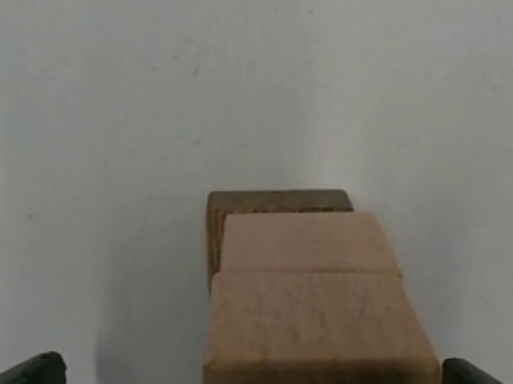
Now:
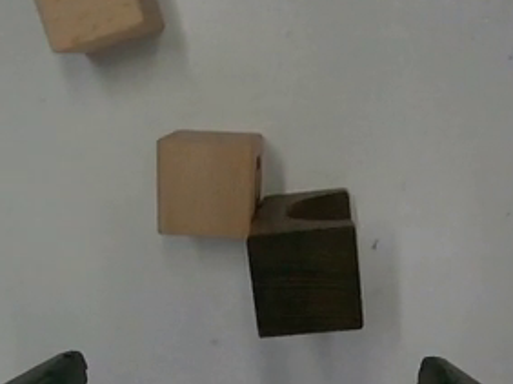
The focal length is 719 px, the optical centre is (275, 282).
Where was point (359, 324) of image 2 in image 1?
moved
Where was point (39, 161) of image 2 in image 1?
out of view
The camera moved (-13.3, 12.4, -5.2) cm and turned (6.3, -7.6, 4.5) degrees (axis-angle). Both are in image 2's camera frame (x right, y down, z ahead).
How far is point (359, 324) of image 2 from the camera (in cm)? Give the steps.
In image 1: it moved, so can't triangulate
Depth: about 19.9 cm
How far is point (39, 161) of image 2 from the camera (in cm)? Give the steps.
In image 1: out of view, so can't triangulate
Depth: about 25.0 cm
